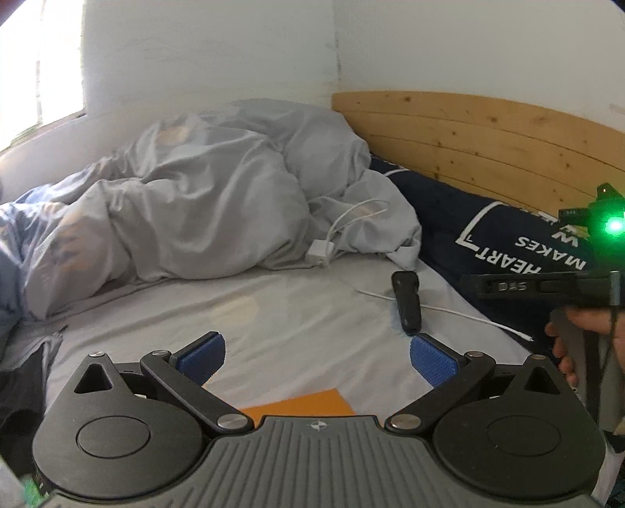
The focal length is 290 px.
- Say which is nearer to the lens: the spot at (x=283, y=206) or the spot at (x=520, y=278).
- It looks like the spot at (x=520, y=278) is nearer.
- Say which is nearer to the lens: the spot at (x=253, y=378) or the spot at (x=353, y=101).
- It looks like the spot at (x=253, y=378) is nearer.
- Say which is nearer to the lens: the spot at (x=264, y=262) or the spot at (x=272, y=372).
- It looks like the spot at (x=272, y=372) is nearer.
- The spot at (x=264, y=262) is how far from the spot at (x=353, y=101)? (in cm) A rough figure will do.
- It comes to 85 centimetres.
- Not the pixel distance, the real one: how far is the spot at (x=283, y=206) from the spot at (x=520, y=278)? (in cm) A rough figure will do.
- Just about 52 centimetres.
